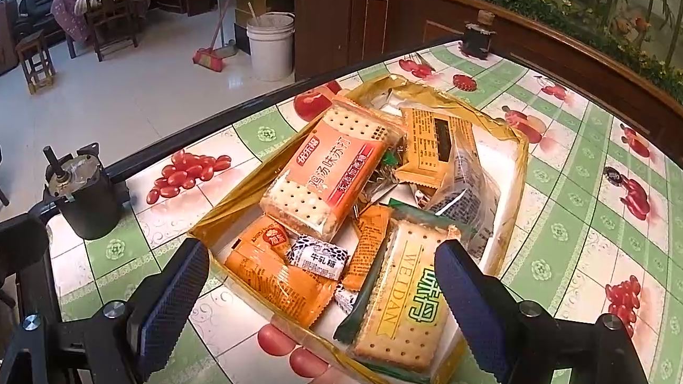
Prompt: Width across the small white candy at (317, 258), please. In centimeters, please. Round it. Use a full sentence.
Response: Edge to edge, the small white candy at (317, 258) spans 2 cm.

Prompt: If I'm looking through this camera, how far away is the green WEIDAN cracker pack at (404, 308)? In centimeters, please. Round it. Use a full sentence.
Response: Measured from the camera, the green WEIDAN cracker pack at (404, 308) is 16 cm away.

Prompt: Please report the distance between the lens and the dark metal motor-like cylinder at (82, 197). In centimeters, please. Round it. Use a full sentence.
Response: The dark metal motor-like cylinder at (82, 197) appears at a camera distance of 20 cm.

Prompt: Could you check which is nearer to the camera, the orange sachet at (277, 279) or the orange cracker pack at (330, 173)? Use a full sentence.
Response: When the orange sachet at (277, 279) and the orange cracker pack at (330, 173) are compared by distance to the camera, the closer is the orange sachet.

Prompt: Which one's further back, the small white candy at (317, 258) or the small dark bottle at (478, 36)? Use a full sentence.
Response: Of the small white candy at (317, 258) and the small dark bottle at (478, 36), the more remote from the camera is the small dark bottle.

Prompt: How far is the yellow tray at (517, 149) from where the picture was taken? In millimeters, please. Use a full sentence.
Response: The yellow tray at (517, 149) lies at roughly 303 mm from the camera.

